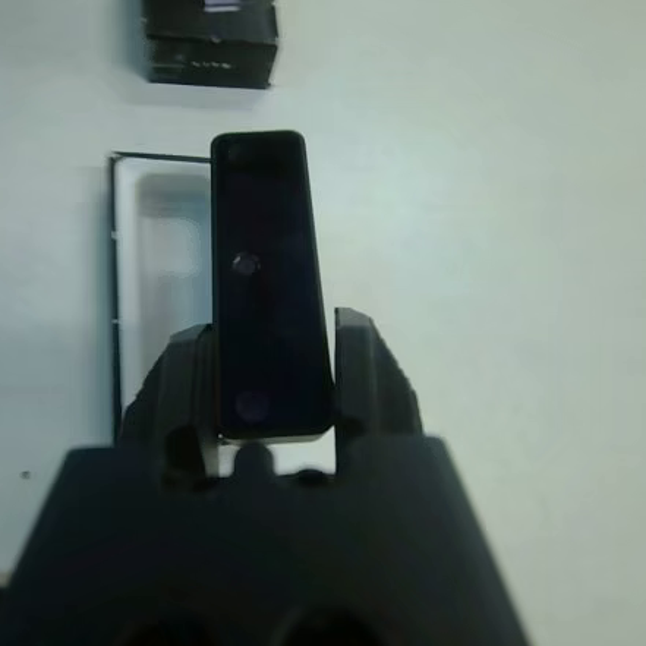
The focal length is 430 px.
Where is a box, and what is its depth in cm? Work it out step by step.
Location: (211, 22)
Opposite edges: (144, 28), (277, 28)
Size in the image = 277 - 144 = 133 px
True size: about 5.3 cm
Distance from the camera = focal length * true size / size in the image = 430 * 5.3 / 133 = 17.1 cm
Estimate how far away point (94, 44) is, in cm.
18.4
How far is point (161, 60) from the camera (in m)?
0.18
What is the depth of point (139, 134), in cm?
18.4
